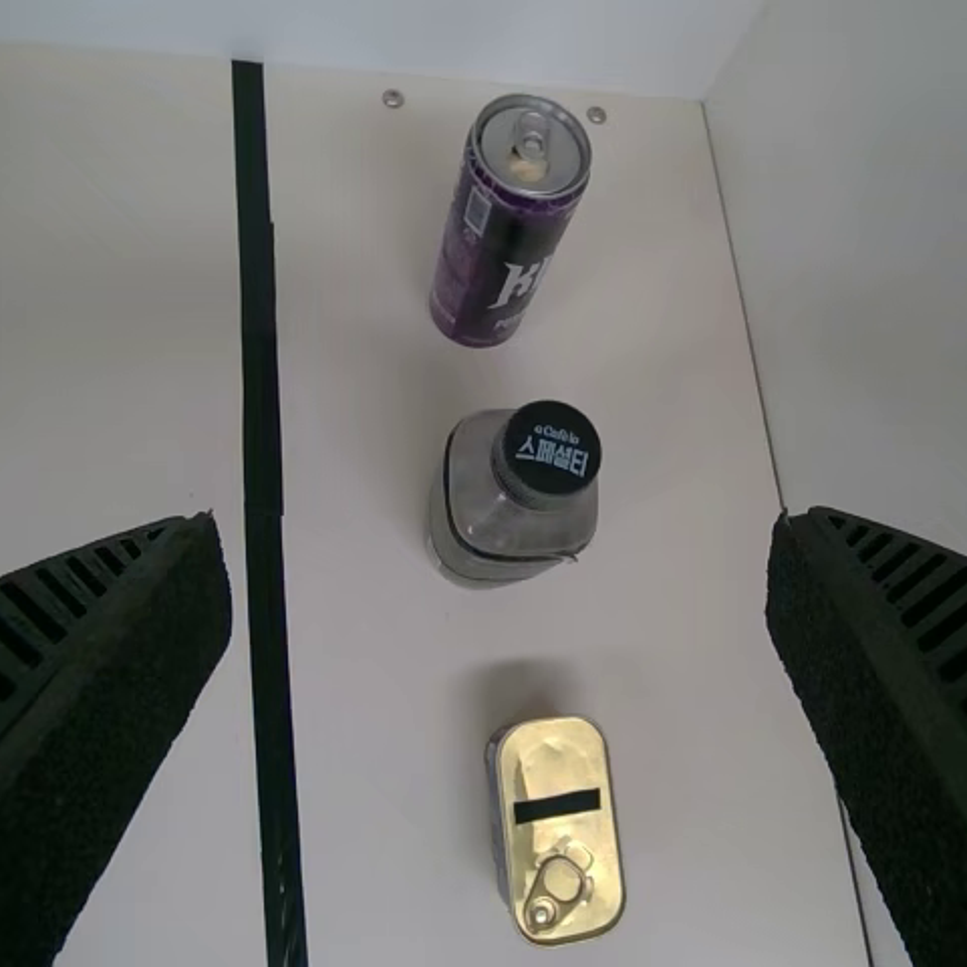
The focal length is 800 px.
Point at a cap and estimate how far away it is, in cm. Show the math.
Location: (546, 444)
Endpoints: (496, 453), (601, 453)
Apparent size = 601 − 496 = 105 px
Physical size ≈ 4.0 cm
Distance from the camera = focal length × physical size / apparent size = 800 × 4.0 / 105 = 30.5 cm
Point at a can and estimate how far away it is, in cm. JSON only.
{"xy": [524, 172], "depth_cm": 34.6}
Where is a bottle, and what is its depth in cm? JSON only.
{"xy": [516, 492], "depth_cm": 29.8}
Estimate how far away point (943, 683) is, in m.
0.074
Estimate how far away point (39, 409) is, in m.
0.406
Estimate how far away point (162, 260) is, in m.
0.444
